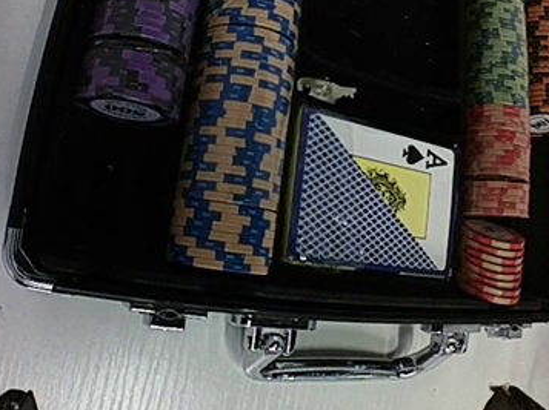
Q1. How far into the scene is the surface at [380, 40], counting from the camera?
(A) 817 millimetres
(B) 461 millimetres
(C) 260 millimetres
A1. (C)

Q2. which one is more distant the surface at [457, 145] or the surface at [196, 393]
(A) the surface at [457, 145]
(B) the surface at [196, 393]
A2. (A)

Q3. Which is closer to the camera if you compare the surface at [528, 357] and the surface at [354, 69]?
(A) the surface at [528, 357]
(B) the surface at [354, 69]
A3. (B)

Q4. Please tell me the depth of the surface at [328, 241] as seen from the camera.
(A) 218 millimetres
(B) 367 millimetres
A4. (A)

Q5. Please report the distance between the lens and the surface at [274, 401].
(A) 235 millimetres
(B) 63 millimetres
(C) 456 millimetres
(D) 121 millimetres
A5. (A)

